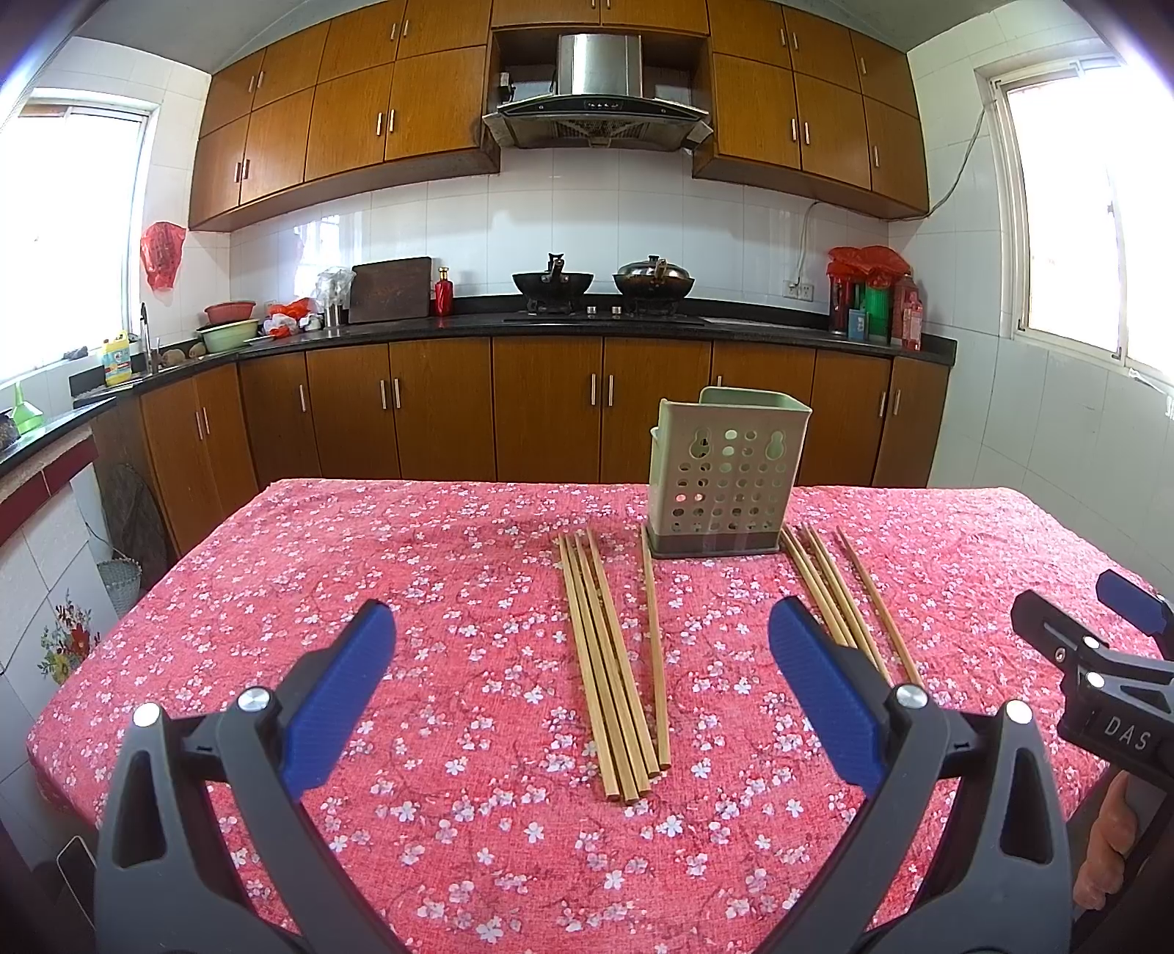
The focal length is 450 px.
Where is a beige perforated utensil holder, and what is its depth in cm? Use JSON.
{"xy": [727, 452], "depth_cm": 35.6}
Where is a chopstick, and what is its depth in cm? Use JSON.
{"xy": [874, 594], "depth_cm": 32.1}
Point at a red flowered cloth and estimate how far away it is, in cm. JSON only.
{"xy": [462, 806], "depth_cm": 17.0}
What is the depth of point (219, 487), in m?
1.362
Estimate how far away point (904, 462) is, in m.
1.611
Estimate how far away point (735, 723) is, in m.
0.223
